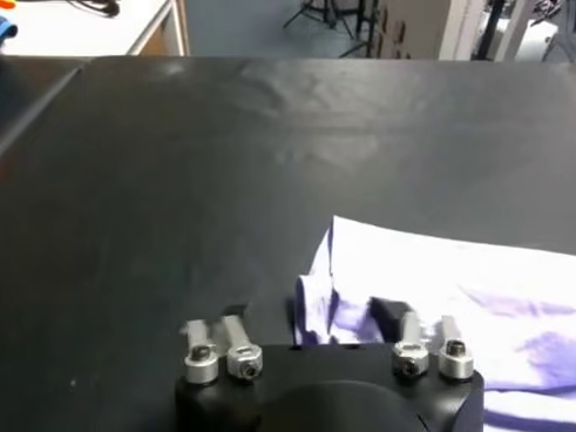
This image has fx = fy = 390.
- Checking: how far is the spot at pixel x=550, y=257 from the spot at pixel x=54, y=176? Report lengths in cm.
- Estimated: 40.1 cm.
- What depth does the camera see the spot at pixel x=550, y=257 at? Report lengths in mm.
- The spot at pixel x=550, y=257 sits about 261 mm away.
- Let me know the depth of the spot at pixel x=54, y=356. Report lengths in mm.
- Somewhere near 221 mm.
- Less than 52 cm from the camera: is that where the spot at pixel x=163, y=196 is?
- yes
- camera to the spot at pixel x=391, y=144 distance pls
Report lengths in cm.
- It's roughly 38.4 cm from the lens.
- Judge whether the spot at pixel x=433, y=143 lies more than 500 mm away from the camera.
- no
